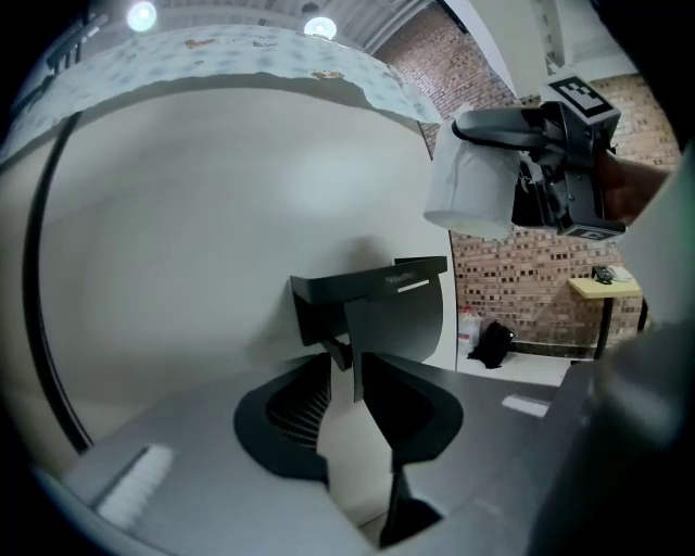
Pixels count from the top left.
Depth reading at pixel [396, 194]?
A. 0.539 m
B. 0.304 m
B. 0.304 m
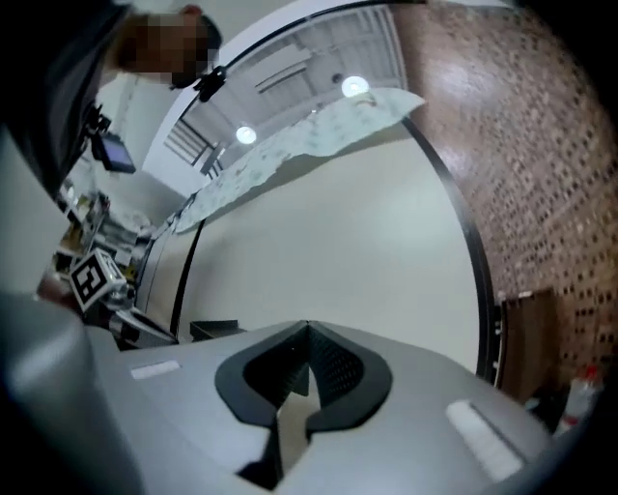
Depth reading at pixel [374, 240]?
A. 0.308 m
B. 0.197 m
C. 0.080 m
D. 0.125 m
B. 0.197 m
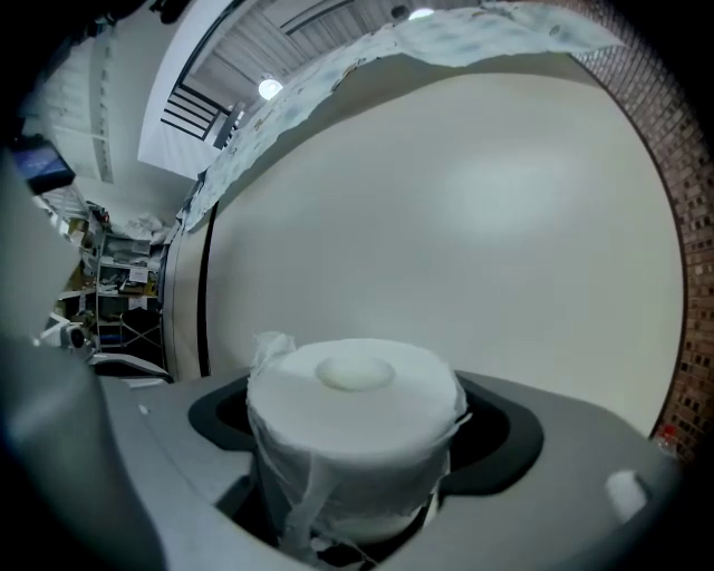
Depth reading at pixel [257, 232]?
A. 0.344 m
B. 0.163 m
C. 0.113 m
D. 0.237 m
D. 0.237 m
